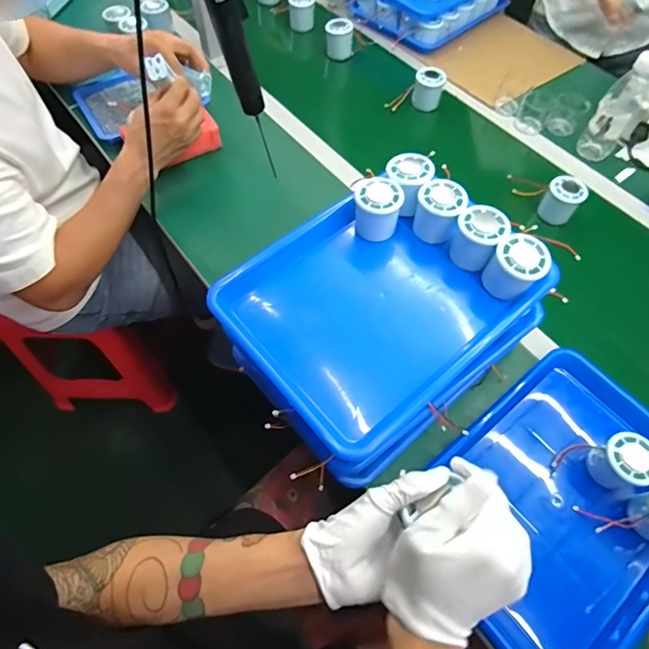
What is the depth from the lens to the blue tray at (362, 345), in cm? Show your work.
Edges: (318, 439), (556, 264)
Real span across the view ≈ 34.9 cm
Span in pixels = √((556 − 318)² + (439 − 264)²) = 295 px
Focal length ≈ 450 px
Depth = focal length × real span ÷ span in pixels = 450 × 34.9 ÷ 295 = 53.2 cm
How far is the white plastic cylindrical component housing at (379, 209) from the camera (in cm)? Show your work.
Edges: (378, 177), (378, 242)
Real span across the view ≈ 8.1 cm
Span in pixels = 242 − 177 = 65 px
Depth = focal length × real span ÷ span in pixels = 450 × 8.1 ÷ 65 = 56.1 cm
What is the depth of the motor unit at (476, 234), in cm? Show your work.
Edges: (498, 210), (455, 265)
Real span across the view ≈ 8.3 cm
Span in pixels = √((498 − 455)² + (265 − 210)²) = 70 px
Depth = focal length × real span ÷ span in pixels = 450 × 8.3 ÷ 70 = 53.4 cm
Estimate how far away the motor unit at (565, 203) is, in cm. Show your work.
Edges: (577, 179), (543, 221)
Real span across the view ≈ 9.1 cm
Span in pixels = √((577 − 543)² + (221 − 179)²) = 54 px
Depth = focal length × real span ÷ span in pixels = 450 × 9.1 ÷ 54 = 75.8 cm
